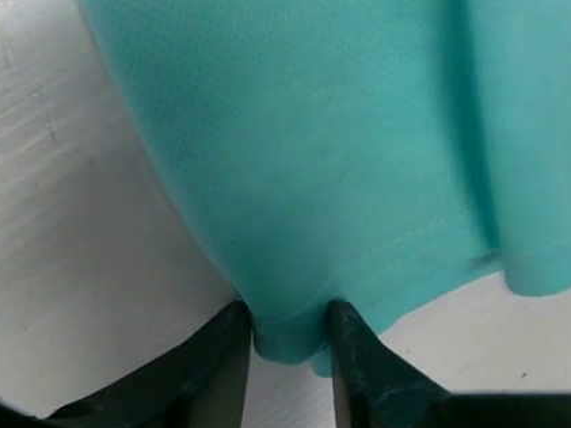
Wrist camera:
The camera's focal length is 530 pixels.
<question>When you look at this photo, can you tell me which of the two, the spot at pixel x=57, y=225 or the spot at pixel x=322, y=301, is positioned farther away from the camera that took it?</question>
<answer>the spot at pixel x=322, y=301</answer>
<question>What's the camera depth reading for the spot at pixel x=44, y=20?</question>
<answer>10.9 centimeters</answer>
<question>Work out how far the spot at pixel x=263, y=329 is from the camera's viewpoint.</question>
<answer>15.0 centimeters</answer>
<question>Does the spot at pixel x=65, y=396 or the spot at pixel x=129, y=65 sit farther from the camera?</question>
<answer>the spot at pixel x=65, y=396</answer>
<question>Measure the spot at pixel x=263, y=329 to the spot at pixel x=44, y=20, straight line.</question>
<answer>9.2 centimeters</answer>
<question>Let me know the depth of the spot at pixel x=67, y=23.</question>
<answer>11.0 centimeters</answer>
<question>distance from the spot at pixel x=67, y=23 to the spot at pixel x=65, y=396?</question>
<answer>9.2 centimeters</answer>
